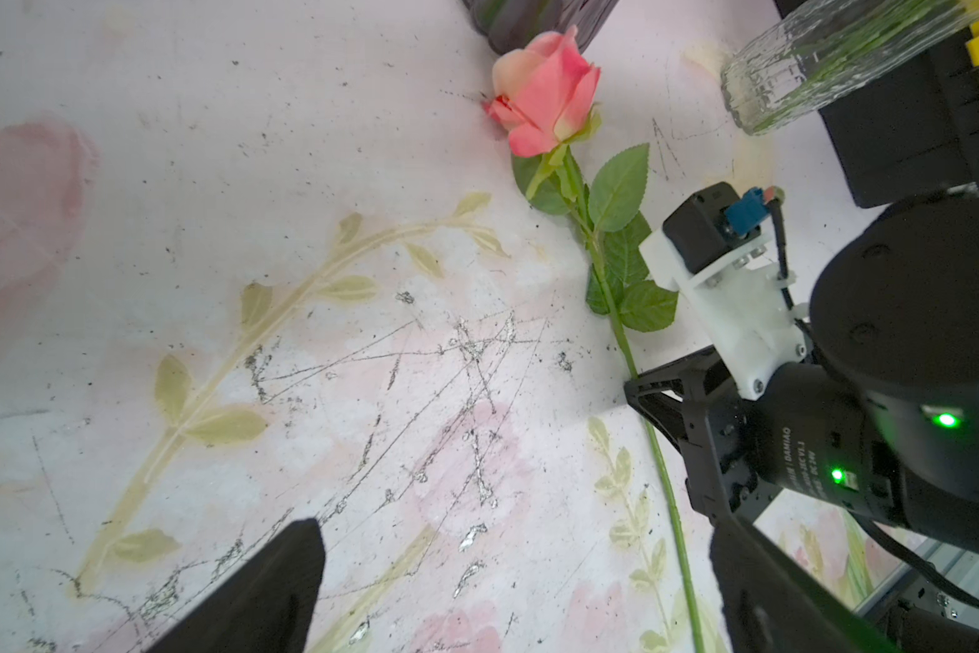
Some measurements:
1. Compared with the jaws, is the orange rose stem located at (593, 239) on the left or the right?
right
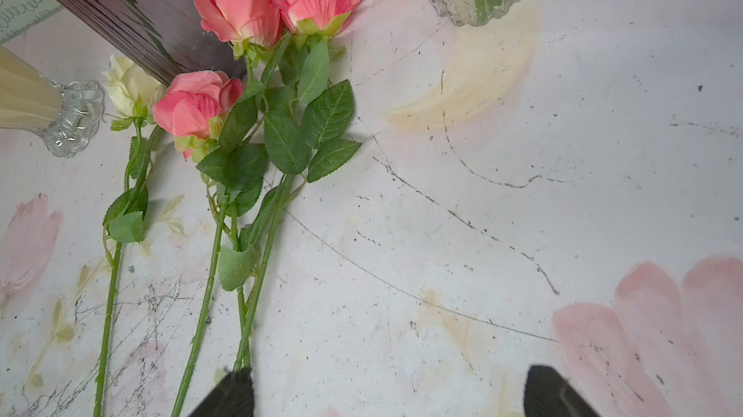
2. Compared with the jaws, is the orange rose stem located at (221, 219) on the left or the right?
left
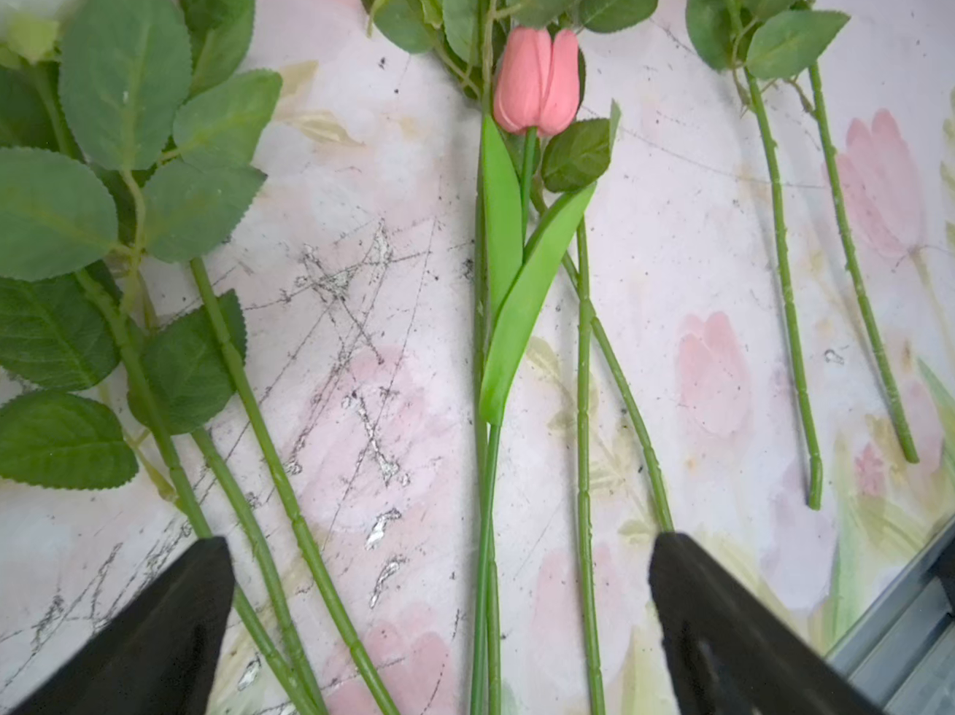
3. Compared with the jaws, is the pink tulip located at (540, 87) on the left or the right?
right
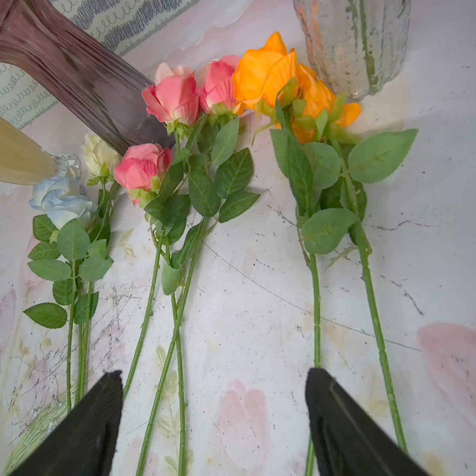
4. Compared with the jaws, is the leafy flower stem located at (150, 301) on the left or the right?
left
